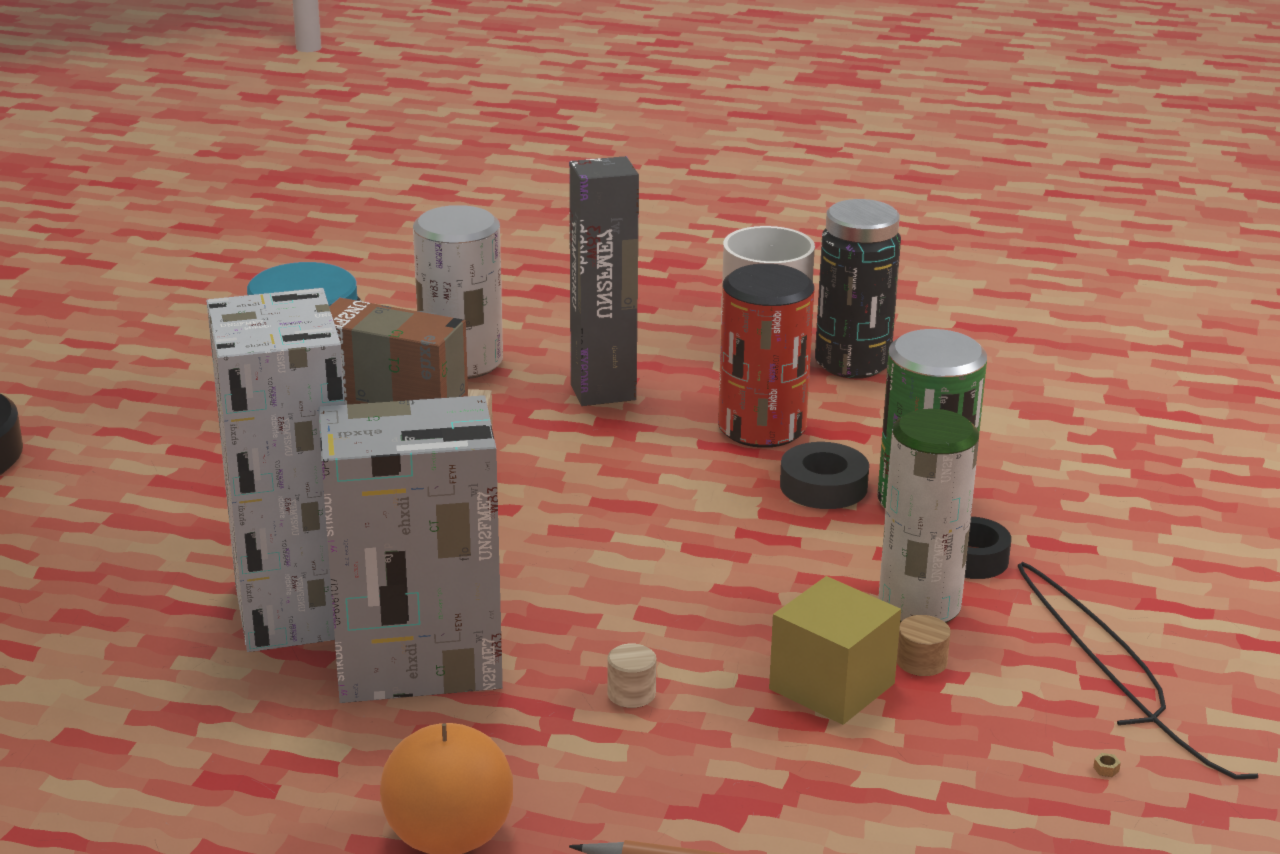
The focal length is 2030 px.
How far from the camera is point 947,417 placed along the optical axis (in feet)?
4.117

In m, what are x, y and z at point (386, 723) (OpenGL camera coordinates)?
(-0.150, -0.175, -1.197)

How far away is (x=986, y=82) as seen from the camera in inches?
86.65

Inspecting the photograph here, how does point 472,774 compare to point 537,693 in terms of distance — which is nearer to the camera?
point 472,774

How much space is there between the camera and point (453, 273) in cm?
153.2

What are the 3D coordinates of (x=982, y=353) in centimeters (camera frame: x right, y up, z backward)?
(23.0, 4.9, -136.0)

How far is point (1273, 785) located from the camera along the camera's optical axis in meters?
1.156

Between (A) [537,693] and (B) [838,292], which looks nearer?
(A) [537,693]

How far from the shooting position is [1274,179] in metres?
1.964

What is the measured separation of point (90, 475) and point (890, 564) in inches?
22.69

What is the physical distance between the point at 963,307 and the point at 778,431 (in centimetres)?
29.9

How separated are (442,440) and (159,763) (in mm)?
247

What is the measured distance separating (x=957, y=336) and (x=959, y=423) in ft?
0.481

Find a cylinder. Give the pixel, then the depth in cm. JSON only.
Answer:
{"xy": [923, 645], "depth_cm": 123.3}

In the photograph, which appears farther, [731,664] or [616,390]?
[616,390]

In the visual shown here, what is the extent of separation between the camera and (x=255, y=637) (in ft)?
4.114

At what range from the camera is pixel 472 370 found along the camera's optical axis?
5.165 feet

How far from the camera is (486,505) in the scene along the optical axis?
45.81 inches

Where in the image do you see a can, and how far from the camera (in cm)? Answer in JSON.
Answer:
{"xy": [928, 513], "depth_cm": 124.5}
